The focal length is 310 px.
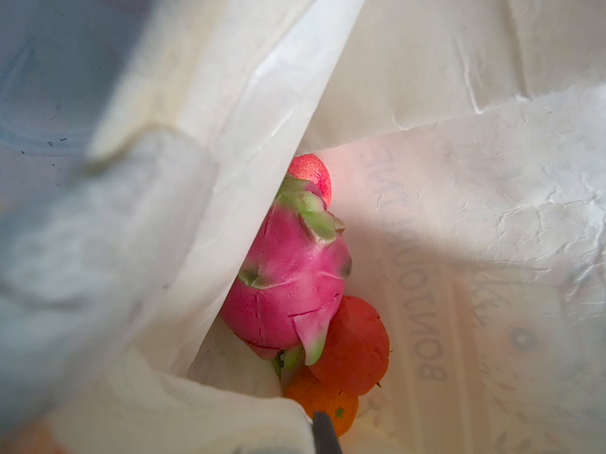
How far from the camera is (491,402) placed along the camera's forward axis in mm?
254

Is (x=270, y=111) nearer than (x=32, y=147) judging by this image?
Yes

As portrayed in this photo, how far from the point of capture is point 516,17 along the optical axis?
83mm

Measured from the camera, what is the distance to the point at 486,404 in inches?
10.06

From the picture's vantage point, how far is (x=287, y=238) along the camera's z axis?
0.131 m

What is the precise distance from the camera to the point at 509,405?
249 millimetres

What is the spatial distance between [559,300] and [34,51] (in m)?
0.429

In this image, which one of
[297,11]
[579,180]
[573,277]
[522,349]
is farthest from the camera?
[522,349]

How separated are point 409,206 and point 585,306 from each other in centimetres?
14.4

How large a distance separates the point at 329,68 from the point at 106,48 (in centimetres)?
25.9

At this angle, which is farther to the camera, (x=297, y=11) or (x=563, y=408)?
(x=563, y=408)

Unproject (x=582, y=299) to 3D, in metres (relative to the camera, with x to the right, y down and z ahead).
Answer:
(0.206, 0.050, 0.219)

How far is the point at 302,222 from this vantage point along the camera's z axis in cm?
13.0

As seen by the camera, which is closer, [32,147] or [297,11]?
[297,11]

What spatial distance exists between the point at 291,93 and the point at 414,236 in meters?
0.210

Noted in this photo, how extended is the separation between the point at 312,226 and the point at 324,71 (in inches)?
2.67

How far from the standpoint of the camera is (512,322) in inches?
9.60

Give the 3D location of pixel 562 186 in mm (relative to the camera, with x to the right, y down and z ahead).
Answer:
(161, -23, 188)

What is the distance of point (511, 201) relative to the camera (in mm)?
207

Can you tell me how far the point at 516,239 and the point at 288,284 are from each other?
18.5 cm

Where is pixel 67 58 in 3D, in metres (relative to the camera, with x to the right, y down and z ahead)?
(-0.177, -0.119, 0.241)

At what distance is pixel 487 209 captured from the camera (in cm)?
21.7

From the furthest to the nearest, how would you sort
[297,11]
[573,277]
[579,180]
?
[573,277]
[579,180]
[297,11]
